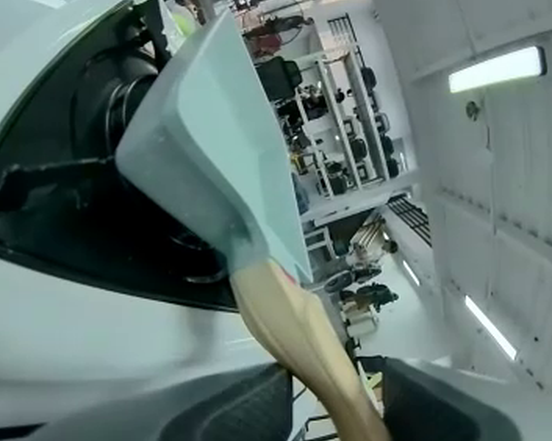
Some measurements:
**Question:** What's the camera's distance to the spot at (408, 319)?
Options: 6.11 m | 4.23 m | 12.71 m | 8.81 m
**Answer:** 4.23 m

**Question:** Distance between the spot at (469, 299) and the spot at (466, 268) please
Options: 2.09 m | 1.23 m | 0.72 m
**Answer:** 0.72 m

**Question:** Order the spot at (466, 268) and the spot at (376, 360) by distance to the camera: which is closest?
Options: the spot at (466, 268) | the spot at (376, 360)
**Answer:** the spot at (466, 268)

